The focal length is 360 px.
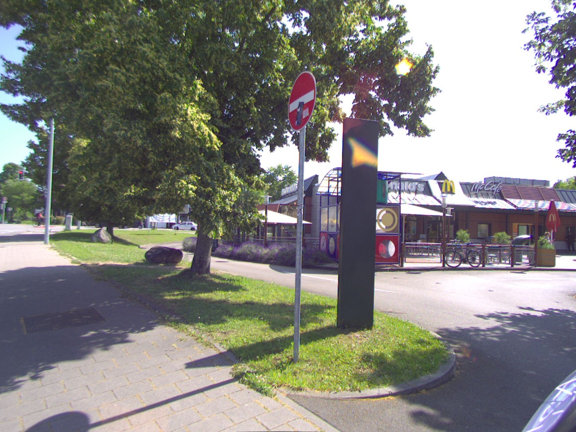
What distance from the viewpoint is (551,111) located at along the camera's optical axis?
31.0 feet

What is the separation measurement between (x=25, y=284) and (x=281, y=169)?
39.3 m

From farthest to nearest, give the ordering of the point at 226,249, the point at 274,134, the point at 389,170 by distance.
the point at 226,249 > the point at 389,170 > the point at 274,134

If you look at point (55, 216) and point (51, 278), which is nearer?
point (51, 278)

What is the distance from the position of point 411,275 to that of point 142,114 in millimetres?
11005

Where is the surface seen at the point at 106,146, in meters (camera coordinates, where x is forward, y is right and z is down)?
(4.82, -2.48, -0.92)

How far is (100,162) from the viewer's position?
466 centimetres

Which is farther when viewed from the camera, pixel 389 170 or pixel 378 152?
pixel 389 170

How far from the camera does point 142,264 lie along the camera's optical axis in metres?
10.7

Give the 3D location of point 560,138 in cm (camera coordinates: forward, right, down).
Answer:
(902, 679, -185)

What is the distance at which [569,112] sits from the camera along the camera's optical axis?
783 cm

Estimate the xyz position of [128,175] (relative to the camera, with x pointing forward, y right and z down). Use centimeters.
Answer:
(469, -211, -52)

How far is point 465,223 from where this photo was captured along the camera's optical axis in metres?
28.3

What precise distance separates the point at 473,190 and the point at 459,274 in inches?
648

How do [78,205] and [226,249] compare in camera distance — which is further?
[78,205]

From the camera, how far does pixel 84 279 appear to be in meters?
7.46

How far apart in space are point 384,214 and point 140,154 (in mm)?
12330

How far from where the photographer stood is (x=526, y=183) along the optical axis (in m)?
33.1

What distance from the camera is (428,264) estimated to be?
15.8 meters

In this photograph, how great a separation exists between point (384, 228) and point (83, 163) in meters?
12.6

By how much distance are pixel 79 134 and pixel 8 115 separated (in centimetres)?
371

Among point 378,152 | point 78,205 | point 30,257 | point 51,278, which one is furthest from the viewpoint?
point 78,205

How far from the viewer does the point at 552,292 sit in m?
10.3
